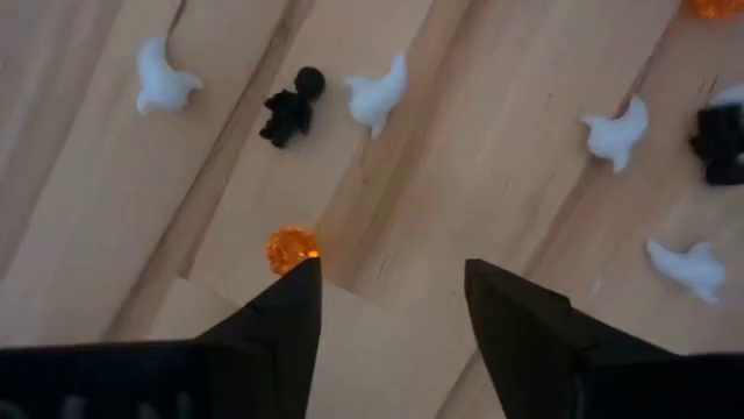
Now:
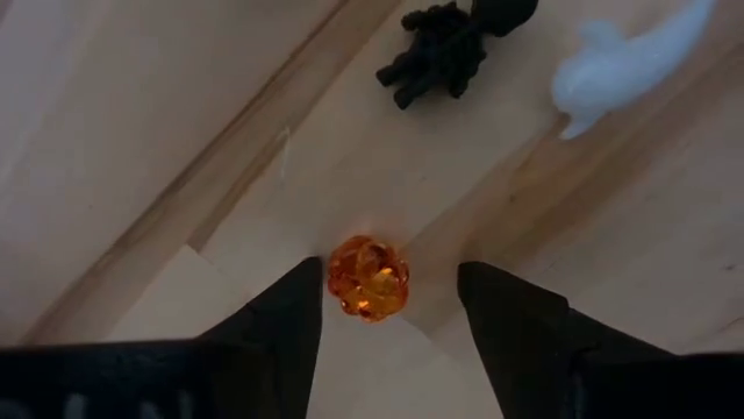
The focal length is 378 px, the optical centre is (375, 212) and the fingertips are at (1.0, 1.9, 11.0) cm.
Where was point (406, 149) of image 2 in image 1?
[292, 171]
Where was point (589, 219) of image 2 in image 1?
[411, 179]
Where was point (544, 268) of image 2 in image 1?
[401, 220]
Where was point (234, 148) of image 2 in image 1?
[196, 203]
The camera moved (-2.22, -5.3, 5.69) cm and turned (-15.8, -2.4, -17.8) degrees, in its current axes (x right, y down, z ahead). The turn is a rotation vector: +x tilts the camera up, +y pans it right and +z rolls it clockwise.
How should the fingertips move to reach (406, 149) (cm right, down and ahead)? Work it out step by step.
In image 1: (292, 171)
Lens distortion: small
With the camera's turn undone = (292, 171) rotated by (15.8, 2.4, 17.8) degrees = (337, 38)
Disparity in y = 38 - 149 = -111 px
Pixels from centre = 38 - 212 = -174 px
Depth = (focal length * move down - pixels from centre * move ahead) / disparity = (378 * (-5.3) - (-174) * 5.69) / (-111) = (-2003.4 - (-990.06)) / (-111) = -1013.34 / (-111) = 9.1 cm
Right of the camera = (x - centre x) * depth / focal length = (406 - 375) * 9.1 / 378 = 0.7 cm
Down from the camera = (y - centre y) * depth / focal length = (149 - 212) * 9.1 / 378 = -1.5 cm
From the fingertips = (right, down, depth) - fingertips = (0.7, -1.5, 9.1) - (1.0, 1.9, 11.0) = (-0.3, -3.4, -1.9) cm
Is that point where the fingertips would close? no
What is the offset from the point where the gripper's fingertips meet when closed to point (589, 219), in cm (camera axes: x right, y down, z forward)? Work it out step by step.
In image 1: (411, 179)
Lens distortion: small
With the camera's turn undone = (411, 179) rotated by (15.8, 2.4, 17.8) degrees = (455, 86)
Disparity in x = 455 - 589 = -134 px
Pixels from centre = 455 - 375 = 80 px
Depth = (focal length * move right - pixels from centre * move ahead) / disparity = (378 * (-2.22) - 80 * 5.69) / (-134) = (-839.16 - 455.2) / (-134) = -1294.36 / (-134) = 9.7 cm
Right of the camera = (x - centre x) * depth / focal length = (589 - 375) * 9.7 / 378 = 5.5 cm
Down from the camera = (y - centre y) * depth / focal length = (219 - 212) * 9.7 / 378 = 0.2 cm
From the fingertips = (right, down, depth) - fingertips = (5.5, 0.2, 9.7) - (1.0, 1.9, 11.0) = (4.5, -1.7, -1.3) cm
Is that point where the fingertips would close? no
